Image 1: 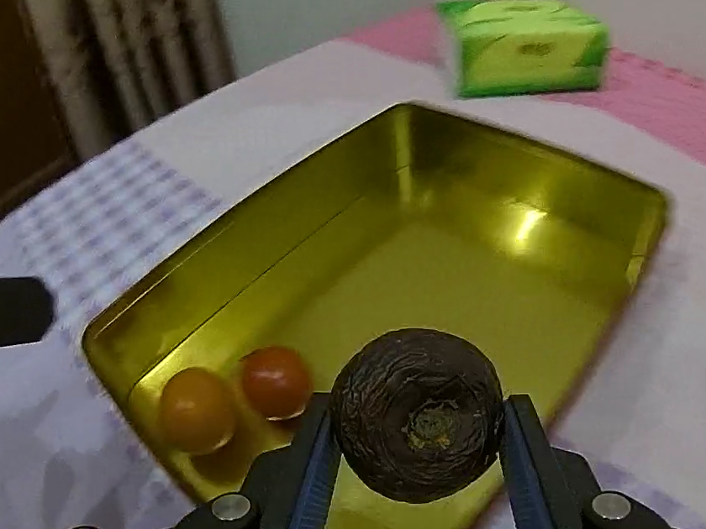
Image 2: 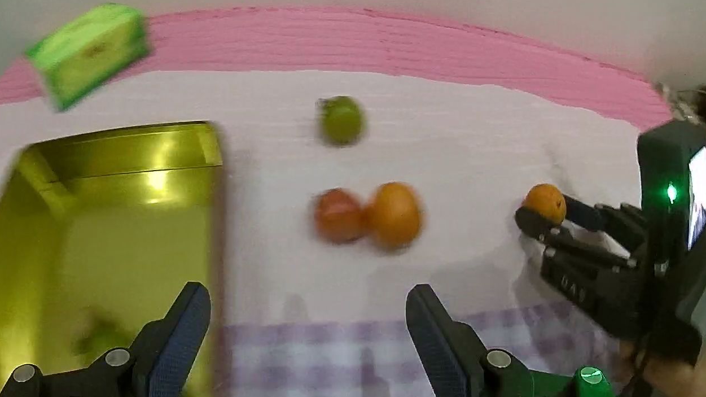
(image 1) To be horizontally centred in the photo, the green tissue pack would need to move left.
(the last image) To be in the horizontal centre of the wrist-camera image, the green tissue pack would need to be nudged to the right.
